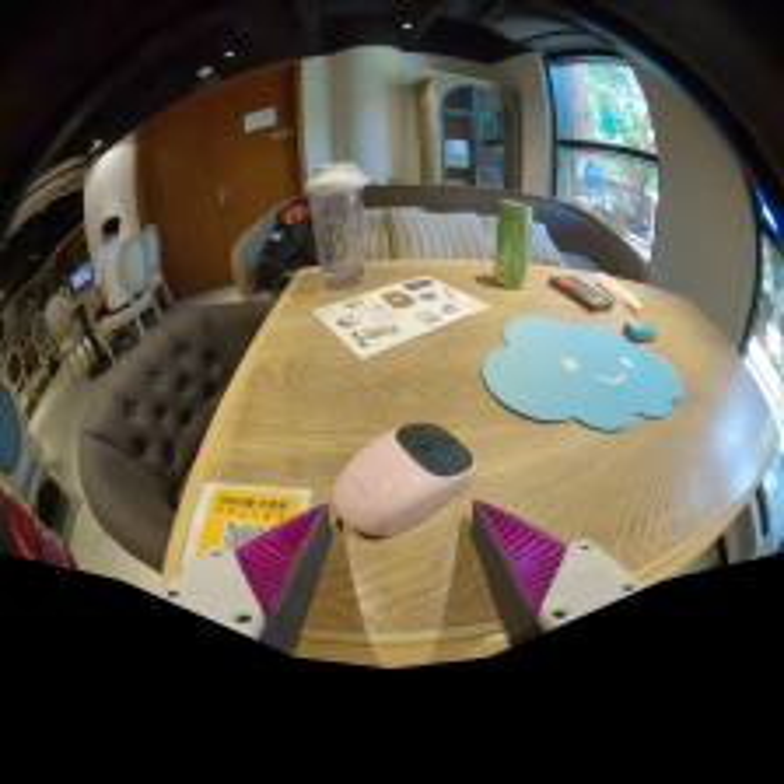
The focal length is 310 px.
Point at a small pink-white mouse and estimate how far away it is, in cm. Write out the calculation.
Location: (411, 470)
Edge pixels: (373, 442), (426, 512)
Apparent size = √((426 − 373)² + (512 − 442)²) = 88 px
Actual size ≈ 6.0 cm
Distance from the camera = focal length × actual size ÷ apparent size = 310 × 6.0 ÷ 88 = 21.1 cm
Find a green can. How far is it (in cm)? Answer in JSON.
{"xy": [516, 218], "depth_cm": 39.7}
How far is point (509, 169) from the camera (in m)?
2.153
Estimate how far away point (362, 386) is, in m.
0.305
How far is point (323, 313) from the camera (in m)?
0.431
